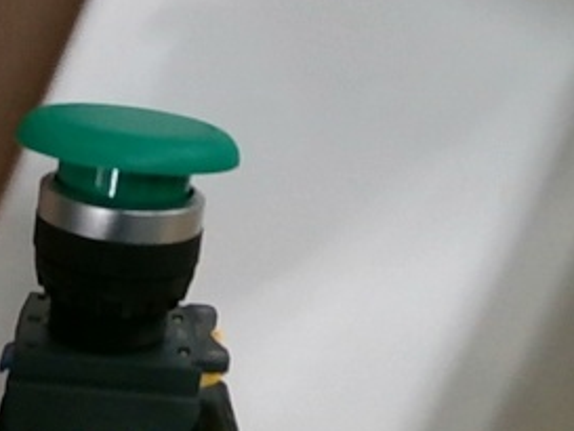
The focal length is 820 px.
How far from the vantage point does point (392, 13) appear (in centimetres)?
22.4

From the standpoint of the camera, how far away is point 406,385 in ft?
0.852

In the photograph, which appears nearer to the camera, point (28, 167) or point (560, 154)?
point (28, 167)

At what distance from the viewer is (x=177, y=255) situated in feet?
0.431

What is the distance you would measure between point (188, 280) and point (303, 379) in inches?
4.58

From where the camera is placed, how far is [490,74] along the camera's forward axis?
0.783 feet

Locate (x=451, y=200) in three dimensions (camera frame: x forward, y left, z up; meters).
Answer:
(0.246, -0.046, 0.005)

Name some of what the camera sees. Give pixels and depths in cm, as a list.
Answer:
- green button [123,144]: 12.4 cm

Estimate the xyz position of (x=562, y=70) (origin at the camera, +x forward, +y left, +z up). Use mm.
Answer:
(245, -78, 42)

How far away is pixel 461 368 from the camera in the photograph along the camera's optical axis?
264 mm

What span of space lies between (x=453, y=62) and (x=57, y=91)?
0.110 meters

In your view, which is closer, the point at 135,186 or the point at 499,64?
the point at 135,186

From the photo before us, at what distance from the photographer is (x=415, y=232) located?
9.66 inches

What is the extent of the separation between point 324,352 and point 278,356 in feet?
0.047

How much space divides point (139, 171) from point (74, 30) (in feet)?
0.568

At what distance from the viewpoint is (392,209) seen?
241mm

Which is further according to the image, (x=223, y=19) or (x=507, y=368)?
(x=507, y=368)

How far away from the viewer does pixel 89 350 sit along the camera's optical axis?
0.134 m
